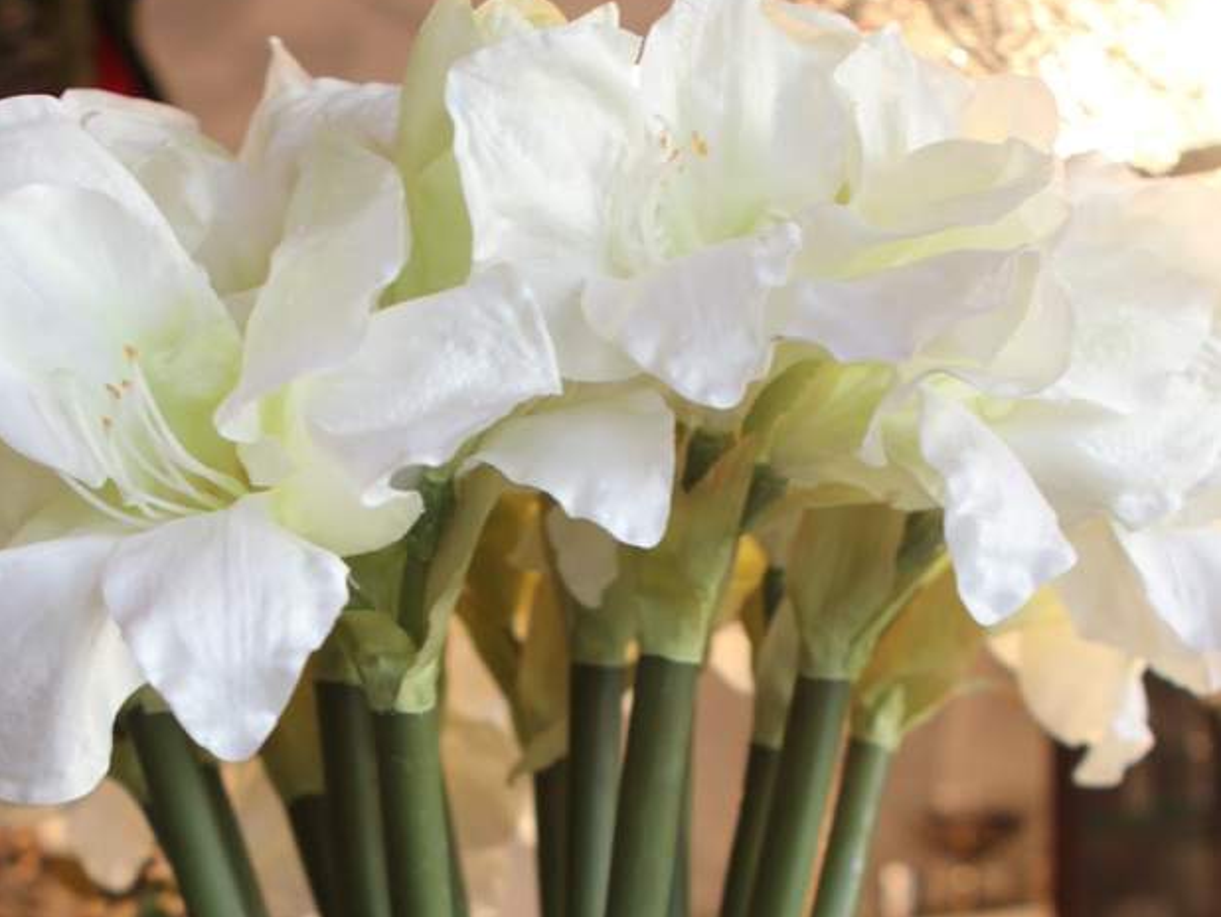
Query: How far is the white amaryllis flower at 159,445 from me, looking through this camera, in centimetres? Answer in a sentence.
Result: The camera is separated from the white amaryllis flower at 159,445 by 100.3 centimetres.
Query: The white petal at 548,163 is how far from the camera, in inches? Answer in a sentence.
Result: The distance from the camera to the white petal at 548,163 is 39.0 inches.
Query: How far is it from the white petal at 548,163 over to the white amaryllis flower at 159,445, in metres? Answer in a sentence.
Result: The real-world distance between the white petal at 548,163 and the white amaryllis flower at 159,445 is approximately 0.136 metres.
